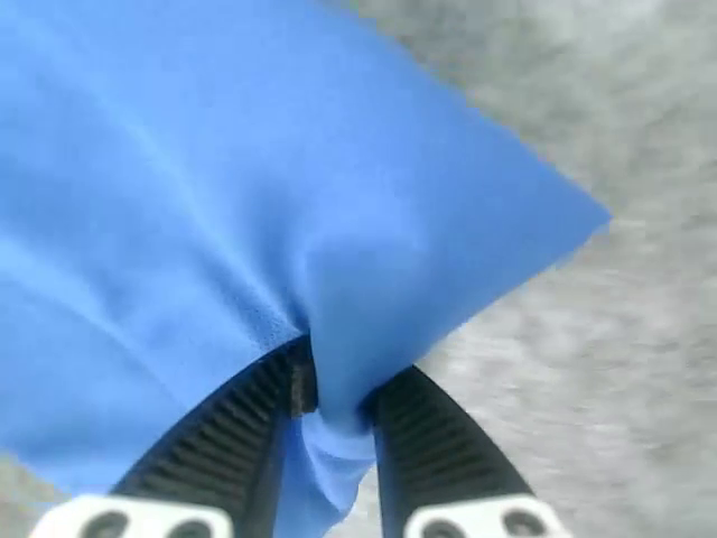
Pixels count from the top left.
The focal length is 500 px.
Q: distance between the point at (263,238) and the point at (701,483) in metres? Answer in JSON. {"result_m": 0.173}
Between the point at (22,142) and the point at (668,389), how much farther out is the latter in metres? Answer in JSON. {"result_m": 0.035}
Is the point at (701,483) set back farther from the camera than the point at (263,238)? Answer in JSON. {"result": true}
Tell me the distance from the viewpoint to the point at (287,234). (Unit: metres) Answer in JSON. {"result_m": 0.125}
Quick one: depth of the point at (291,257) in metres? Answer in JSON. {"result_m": 0.126}
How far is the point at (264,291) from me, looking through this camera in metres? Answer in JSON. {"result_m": 0.133}
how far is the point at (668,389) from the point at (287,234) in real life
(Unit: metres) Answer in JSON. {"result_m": 0.125}
